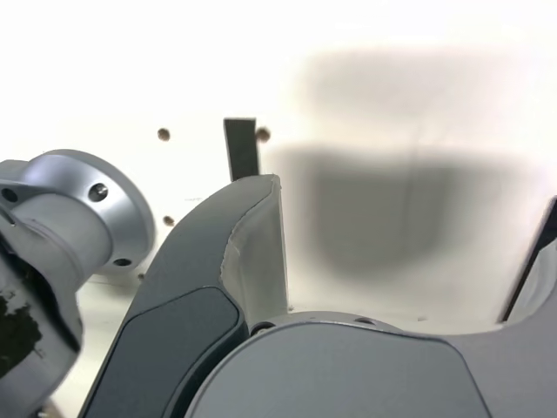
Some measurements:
[request] Identify the one closer to the camera: pixel (83, 317) or pixel (452, 273).
[reply] pixel (452, 273)
[request] what is distance of pixel (204, 64) to the camera
[reply] 18.8 centimetres
[request] The black strip at (240, 148) is how far from the camera?
[reply] 21.0 centimetres
[request] How much distance separates the camera from pixel (426, 28)?
[reply] 16.1 centimetres
[request] How much is the distance from the black strip at (240, 148) to pixel (83, 317)?
[reply] 25.5 centimetres
[request] For this image, determine the depth of pixel (382, 280).
[reply] 24.4 centimetres
[request] I need to know if pixel (157, 84) is closer than 30 centimetres to the camera. Yes or no?
[reply] yes
